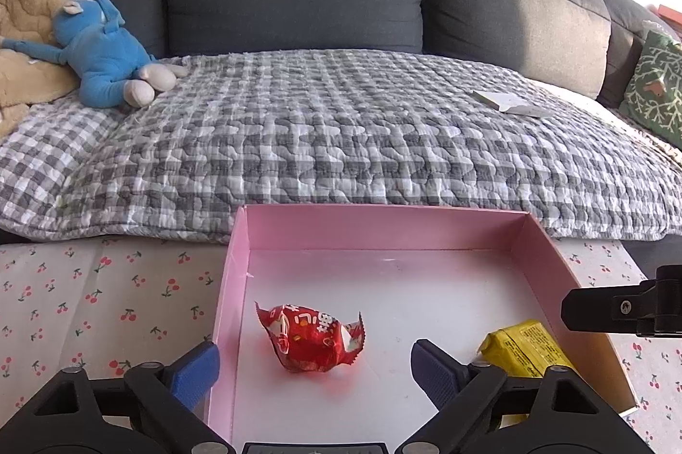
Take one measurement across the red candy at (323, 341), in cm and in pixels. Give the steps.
True span ≈ 5.5 cm
Endpoints: (268, 337), (364, 344)
Apparent span = √((364 − 268)² + (344 − 337)²) = 96 px
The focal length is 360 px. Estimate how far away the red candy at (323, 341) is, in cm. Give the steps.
Distance = focal length × true span ÷ apparent span = 360 × 5.5 ÷ 96 = 20.6 cm
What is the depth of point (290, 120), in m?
0.343
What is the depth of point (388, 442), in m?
0.184
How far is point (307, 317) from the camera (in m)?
0.206
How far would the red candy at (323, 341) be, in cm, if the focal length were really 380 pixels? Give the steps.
Distance = focal length × true span ÷ apparent span = 380 × 5.5 ÷ 96 = 21.8 cm
